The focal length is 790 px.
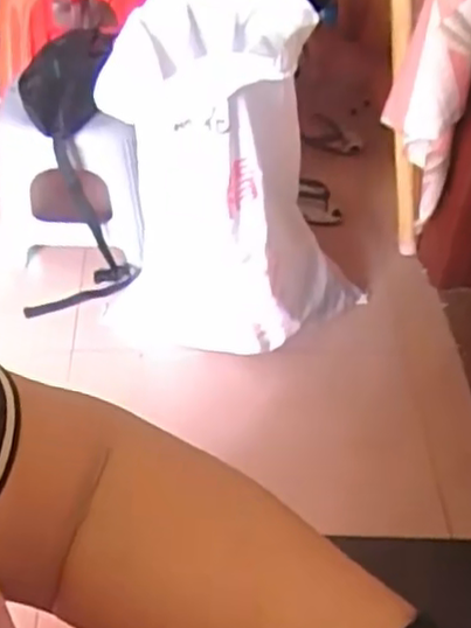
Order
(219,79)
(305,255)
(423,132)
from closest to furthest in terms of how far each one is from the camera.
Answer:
(219,79)
(423,132)
(305,255)

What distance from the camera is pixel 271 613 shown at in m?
0.29

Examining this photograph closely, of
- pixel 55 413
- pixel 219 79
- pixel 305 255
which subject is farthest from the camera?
pixel 305 255

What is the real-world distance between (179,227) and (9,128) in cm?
38.1

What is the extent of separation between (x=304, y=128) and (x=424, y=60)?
0.95 meters

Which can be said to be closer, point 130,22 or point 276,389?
point 130,22

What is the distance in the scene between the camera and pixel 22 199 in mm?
1552

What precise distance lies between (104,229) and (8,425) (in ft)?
4.06

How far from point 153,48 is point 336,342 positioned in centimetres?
70.4

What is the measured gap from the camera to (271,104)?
1.32m

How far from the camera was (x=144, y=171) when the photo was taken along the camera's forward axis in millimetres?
1328

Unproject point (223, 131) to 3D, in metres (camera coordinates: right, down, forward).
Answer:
(-0.017, -0.259, 1.106)

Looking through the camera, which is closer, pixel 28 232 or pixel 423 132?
pixel 423 132

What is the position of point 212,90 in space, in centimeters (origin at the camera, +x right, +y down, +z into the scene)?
(-3.2, -30.3, 105.4)

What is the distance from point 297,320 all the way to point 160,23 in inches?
22.41

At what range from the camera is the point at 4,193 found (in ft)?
5.17

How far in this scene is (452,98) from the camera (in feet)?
3.99

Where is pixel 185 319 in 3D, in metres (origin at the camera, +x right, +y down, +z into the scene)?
(-0.098, 0.010, 1.536)

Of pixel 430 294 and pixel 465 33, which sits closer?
pixel 465 33

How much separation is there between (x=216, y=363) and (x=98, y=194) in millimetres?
427

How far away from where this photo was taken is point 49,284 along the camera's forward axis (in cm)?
165.7

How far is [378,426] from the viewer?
1606mm

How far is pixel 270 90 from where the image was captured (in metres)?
1.29
